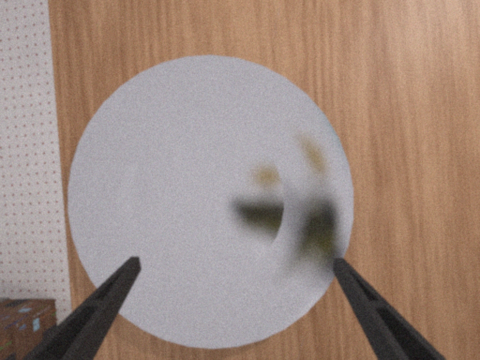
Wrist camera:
Q1. How far must you still advance to be level with the plate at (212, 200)?
[1] 12 centimetres
[2] 6 centimetres
[3] 3 centimetres
A1. 1

Q2. quick check: the plate left or right of the tool tip
[1] right
[2] left
A2. 2

Q3. Looking at the fingertips, which is closer: the spot at (242, 170) or the spot at (427, 42)?
[1] the spot at (242, 170)
[2] the spot at (427, 42)
A3. 1

Q4. Camera view: the spot at (380, 195) left or right of the gripper?
[1] right
[2] left
A4. 1

Q5. Estimate the camera's range to the spot at (380, 195).
[1] 20 centimetres
[2] 30 centimetres
A5. 1

